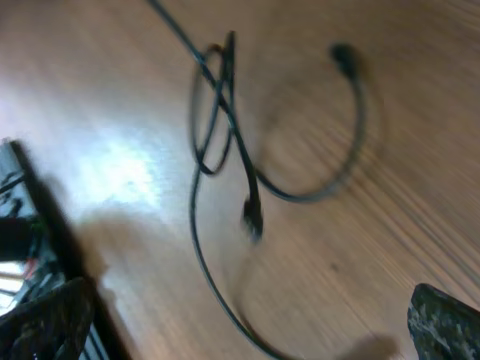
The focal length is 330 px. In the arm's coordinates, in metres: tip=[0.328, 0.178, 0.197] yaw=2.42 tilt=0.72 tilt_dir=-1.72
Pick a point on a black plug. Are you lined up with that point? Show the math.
Black plug: at (252, 213)
Spot straight below the gripper: (357, 255)
Offset right in the image ≈ -0.102 m
Offset up in the image ≈ 0.039 m
Image right, in the arm's axes = (cos(yaw), sin(yaw)) = (cos(2.42), sin(2.42)) = (-0.751, 0.661)
Image up, in the arm's axes = (-sin(yaw), cos(yaw)) = (-0.661, -0.751)
Move = offset right * image right + offset up * image up = -0.102 * (-0.751, 0.661) + 0.039 * (-0.661, -0.751) = (0.051, -0.097) m
New position = tip + move = (0.328, 0.178) + (0.051, -0.097) = (0.379, 0.081) m
Distance to move = sqrt(0.051^2 + (-0.097)^2) = 0.110 m
Lined up (within 0.02 m)? 0.110 >= 0.02, so no
